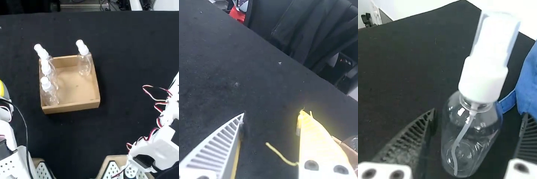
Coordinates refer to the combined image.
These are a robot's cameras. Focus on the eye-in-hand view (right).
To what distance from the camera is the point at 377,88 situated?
0.226m

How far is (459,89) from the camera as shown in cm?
9.0

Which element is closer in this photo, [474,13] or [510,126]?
[510,126]

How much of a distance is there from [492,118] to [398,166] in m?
0.058

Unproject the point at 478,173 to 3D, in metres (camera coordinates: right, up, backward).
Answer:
(0.030, -0.082, -0.166)

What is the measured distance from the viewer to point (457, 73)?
247 millimetres

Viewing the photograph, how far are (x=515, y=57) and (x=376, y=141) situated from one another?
0.781ft

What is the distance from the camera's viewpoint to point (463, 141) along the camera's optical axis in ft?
0.378

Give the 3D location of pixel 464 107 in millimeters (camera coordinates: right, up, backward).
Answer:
(10, -10, -98)

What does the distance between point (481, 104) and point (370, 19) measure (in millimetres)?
1284

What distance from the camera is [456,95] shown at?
0.106 m

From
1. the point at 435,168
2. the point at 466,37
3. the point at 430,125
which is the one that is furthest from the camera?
the point at 466,37

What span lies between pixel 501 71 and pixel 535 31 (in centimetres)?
29.5

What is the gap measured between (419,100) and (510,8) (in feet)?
0.902

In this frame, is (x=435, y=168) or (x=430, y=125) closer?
(x=430, y=125)

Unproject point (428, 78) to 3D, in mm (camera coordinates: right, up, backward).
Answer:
(-26, 15, -238)

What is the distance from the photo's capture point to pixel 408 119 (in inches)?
7.81

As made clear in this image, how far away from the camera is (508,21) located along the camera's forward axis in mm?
67

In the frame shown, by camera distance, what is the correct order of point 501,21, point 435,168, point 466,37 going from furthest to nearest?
point 466,37 → point 435,168 → point 501,21

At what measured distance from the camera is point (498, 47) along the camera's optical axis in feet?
0.236

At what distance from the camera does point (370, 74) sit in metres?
0.240

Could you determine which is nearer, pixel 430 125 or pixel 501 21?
pixel 501 21

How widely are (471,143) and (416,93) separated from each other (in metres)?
0.125
